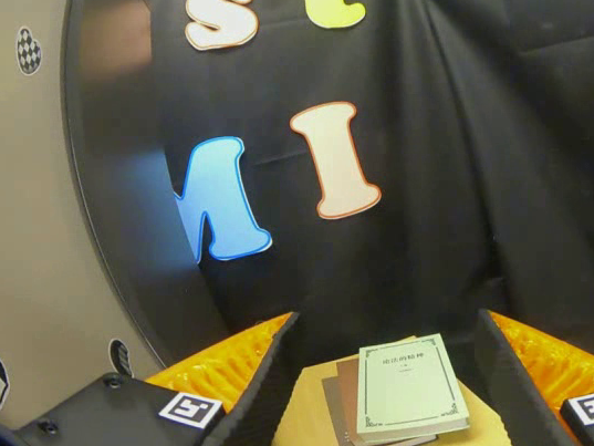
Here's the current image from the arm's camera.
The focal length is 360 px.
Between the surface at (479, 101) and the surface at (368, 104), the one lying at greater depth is the surface at (368, 104).
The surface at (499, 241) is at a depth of 72.7 centimeters.
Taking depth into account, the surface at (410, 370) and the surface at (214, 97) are 76.9 centimeters apart.
